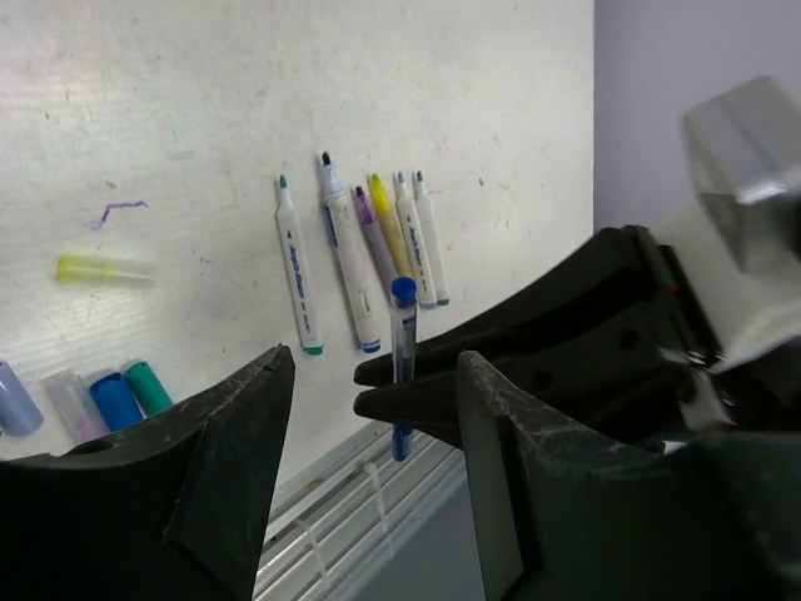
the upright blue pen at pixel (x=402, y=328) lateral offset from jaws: 0.4 inches to the right
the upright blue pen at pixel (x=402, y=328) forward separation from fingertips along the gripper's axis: 0.8 inches
